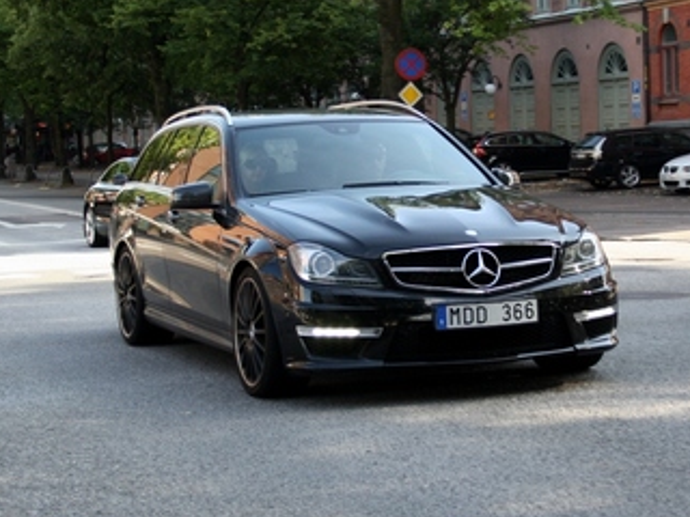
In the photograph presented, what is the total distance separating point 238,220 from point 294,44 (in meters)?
39.1

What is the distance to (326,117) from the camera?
33.9ft

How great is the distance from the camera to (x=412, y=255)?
27.2 feet

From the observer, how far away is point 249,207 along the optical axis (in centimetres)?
930

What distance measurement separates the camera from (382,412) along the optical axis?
825cm

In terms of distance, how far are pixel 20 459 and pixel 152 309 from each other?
3.76 metres

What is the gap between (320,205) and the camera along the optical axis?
9.04m

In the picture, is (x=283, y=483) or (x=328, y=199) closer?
(x=283, y=483)

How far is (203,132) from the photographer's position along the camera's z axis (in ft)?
35.0

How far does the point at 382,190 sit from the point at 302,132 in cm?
89

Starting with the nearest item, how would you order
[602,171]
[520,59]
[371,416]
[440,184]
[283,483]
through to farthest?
[283,483] → [371,416] → [440,184] → [602,171] → [520,59]

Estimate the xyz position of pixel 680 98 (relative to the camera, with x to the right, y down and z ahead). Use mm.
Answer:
(9503, -4563, 46574)

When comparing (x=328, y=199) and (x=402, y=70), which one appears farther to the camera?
(x=402, y=70)

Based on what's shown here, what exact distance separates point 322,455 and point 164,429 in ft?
3.91

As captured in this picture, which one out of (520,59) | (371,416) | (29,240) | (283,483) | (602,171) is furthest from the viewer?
(520,59)

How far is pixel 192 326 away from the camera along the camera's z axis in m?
10.2

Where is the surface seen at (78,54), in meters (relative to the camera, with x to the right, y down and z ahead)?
(-8.83, -6.78, 56.06)

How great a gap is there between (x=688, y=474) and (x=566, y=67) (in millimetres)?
48489

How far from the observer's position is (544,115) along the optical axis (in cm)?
5504

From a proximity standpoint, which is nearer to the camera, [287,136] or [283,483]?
[283,483]

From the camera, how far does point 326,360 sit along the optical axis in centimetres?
835

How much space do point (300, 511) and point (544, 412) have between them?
2.25 meters

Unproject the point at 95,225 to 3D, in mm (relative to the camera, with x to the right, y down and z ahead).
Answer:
(-3767, -509, 25593)
